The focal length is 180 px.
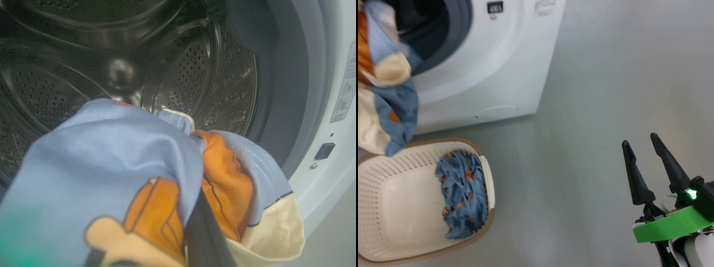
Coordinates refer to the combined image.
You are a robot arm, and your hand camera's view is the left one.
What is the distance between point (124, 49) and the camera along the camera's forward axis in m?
0.404

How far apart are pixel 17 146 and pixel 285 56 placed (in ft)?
1.541

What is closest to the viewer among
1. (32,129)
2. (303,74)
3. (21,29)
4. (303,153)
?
(303,74)

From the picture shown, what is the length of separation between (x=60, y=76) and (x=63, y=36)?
0.085 m

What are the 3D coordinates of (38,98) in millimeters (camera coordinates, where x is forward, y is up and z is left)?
(409, 81, 319)

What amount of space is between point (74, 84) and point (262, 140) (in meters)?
0.409

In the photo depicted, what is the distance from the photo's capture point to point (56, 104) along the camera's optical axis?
43.0 cm

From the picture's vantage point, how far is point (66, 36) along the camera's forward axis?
0.362 metres

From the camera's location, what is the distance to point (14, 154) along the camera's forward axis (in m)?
0.338

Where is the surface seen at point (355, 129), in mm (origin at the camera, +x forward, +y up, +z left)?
(206, 4, -207)

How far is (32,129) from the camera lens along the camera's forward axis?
1.383ft

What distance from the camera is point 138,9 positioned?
36.7 cm

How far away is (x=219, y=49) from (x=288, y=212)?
1.436 feet

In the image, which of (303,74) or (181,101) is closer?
(303,74)

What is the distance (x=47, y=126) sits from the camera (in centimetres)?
44.2

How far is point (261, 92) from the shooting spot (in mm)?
226

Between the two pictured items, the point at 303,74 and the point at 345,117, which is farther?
the point at 345,117
